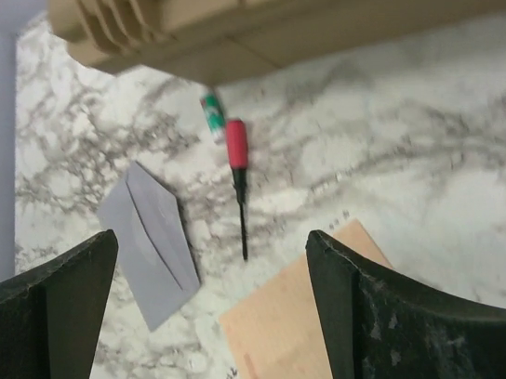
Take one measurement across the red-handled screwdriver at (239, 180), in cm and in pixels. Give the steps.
Real size ≈ 16.1 cm
Endpoints: (235, 119), (245, 259)
Size in the image = √((245 - 235)² + (259 - 119)²) = 140 px
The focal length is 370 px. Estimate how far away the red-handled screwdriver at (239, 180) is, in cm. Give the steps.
Distance = focal length · real size / size in the image = 370 · 16.1 / 140 = 42.6 cm
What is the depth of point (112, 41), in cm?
26.7
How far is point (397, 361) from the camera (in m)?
0.070
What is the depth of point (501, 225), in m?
0.281
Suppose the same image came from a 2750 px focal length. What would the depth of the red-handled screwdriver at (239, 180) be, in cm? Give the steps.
Distance = focal length · real size / size in the image = 2750 · 16.1 / 140 = 316.3 cm
